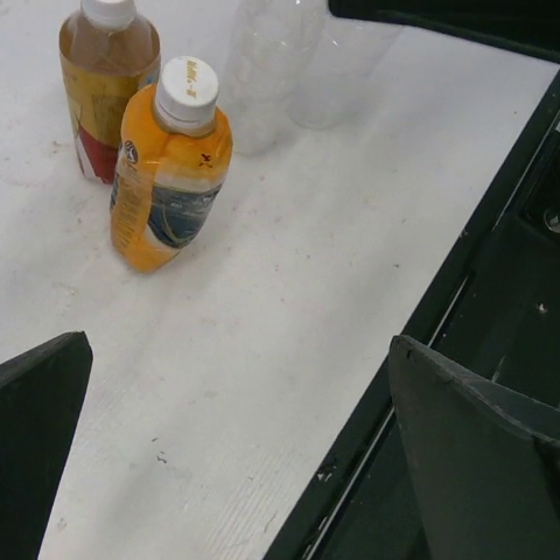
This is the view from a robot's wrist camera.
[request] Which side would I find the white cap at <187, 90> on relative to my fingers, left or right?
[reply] left
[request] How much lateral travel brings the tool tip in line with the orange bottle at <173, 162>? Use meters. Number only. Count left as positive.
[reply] 0.040
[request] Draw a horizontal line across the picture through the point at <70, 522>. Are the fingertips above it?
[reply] yes
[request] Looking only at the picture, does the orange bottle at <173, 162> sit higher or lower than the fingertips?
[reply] higher
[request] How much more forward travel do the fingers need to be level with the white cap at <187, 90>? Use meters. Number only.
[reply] 0.143
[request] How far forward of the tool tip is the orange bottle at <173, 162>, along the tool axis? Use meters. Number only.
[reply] 0.140
